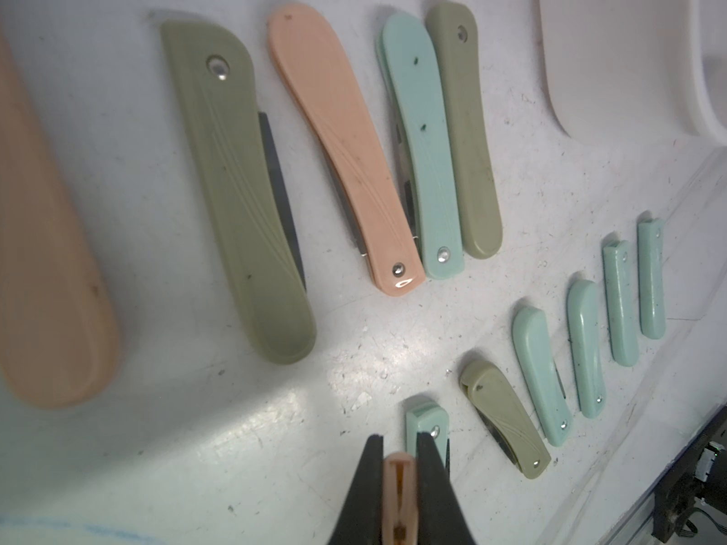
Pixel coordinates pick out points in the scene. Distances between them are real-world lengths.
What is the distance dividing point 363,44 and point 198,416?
0.453ft

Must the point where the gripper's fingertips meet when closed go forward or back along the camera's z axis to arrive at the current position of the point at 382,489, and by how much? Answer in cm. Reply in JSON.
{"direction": "back", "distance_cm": 2.4}

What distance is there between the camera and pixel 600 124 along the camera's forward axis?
0.14 meters

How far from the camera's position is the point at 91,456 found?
0.10m

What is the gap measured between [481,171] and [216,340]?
12.4 centimetres

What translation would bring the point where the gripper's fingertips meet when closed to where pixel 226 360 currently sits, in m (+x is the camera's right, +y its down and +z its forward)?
(-0.055, -0.022, 0.016)

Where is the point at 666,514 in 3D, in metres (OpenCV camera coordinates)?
(0.335, 0.251, 0.308)

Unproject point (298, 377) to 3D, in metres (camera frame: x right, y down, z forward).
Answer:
(-0.025, 0.039, 0.122)

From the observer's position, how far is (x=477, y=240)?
0.452ft

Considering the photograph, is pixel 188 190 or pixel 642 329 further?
pixel 642 329

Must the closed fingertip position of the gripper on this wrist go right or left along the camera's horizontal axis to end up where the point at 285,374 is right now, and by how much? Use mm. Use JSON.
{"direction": "left", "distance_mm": 37}

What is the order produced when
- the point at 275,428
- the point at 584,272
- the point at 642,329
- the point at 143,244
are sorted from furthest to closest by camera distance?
the point at 642,329, the point at 584,272, the point at 275,428, the point at 143,244

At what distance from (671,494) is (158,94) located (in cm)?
53.1

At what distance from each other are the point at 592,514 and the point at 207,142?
371 millimetres

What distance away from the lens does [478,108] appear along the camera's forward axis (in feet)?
0.43

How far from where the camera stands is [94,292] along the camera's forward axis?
3.38 inches

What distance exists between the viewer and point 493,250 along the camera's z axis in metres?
0.14

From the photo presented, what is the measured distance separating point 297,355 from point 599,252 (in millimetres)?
210

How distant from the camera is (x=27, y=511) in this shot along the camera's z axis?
0.311ft

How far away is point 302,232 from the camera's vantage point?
0.378 ft

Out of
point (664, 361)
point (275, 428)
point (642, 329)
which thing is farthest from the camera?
point (664, 361)

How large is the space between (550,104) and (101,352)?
21.5 centimetres

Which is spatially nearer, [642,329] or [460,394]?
[460,394]

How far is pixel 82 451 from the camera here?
0.10 m

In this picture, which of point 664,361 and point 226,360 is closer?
point 226,360

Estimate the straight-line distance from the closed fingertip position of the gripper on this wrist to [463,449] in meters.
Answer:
0.10

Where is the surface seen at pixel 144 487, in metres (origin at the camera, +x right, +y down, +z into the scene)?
(-0.071, 0.066, 0.106)
